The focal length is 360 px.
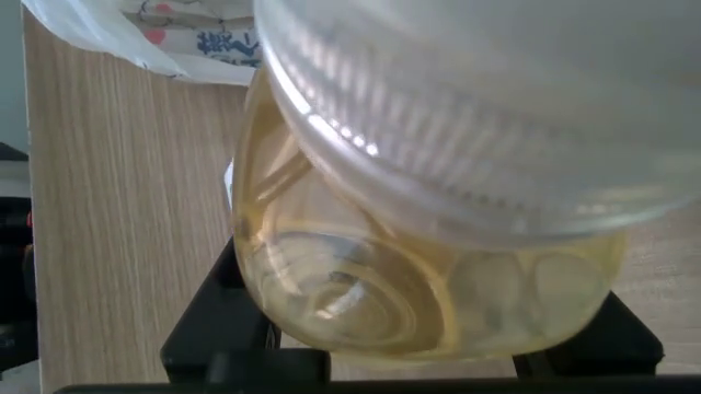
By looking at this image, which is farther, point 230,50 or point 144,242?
point 230,50

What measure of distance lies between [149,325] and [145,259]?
0.05 meters

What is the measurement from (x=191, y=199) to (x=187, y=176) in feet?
0.07

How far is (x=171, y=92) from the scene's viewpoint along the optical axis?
321mm

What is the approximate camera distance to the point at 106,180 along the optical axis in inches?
11.02

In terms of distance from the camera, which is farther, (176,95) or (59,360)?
(176,95)

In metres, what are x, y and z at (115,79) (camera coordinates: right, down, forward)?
(-0.202, -0.099, 0.306)

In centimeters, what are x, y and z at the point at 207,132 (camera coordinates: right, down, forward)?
(-12.9, -5.6, 32.4)

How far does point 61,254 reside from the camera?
25.4 centimetres

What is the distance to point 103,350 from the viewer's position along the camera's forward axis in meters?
0.25

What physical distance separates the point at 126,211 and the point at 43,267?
0.06 m

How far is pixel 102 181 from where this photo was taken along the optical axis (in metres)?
0.28

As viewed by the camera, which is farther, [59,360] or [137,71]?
[137,71]

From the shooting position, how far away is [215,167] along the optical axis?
31.7 cm

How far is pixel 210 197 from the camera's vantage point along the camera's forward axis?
0.31 meters

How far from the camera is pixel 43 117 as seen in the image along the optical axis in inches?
10.83
